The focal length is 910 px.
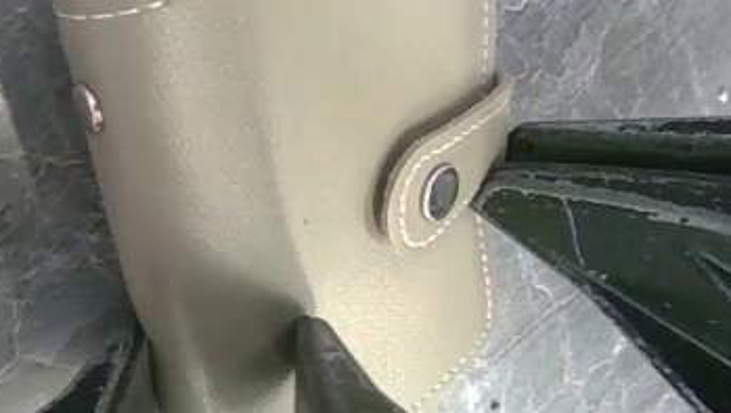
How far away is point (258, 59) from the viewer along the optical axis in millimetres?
120

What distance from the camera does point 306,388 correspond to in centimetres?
11.1

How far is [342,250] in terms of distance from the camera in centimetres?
14.6

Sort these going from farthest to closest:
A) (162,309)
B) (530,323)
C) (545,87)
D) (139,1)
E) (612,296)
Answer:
(530,323) → (545,87) → (612,296) → (162,309) → (139,1)

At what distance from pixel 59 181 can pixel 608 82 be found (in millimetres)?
132

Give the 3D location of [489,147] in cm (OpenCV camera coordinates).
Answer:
(2.1, -1.0, 16.7)

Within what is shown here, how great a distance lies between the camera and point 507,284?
21.5 centimetres

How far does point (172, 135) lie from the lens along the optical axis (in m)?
0.115

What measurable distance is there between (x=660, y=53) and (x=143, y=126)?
5.85 inches

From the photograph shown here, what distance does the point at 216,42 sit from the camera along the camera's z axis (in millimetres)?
114

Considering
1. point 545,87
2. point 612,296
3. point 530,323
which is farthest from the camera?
point 530,323

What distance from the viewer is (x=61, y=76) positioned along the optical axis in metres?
0.124

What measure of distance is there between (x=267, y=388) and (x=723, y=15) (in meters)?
0.157

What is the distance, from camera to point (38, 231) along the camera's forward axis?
0.130 metres

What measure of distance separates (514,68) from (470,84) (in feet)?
0.115

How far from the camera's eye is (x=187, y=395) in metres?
0.135

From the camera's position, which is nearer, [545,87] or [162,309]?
[162,309]

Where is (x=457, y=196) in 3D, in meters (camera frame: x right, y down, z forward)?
(0.015, -0.002, 0.163)

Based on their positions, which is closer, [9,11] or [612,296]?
[9,11]

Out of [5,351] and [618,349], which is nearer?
[5,351]

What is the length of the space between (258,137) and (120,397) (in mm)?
41

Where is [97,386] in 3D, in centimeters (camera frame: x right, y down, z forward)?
(-3.2, 2.1, 10.4)

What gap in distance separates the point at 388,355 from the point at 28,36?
3.38 inches
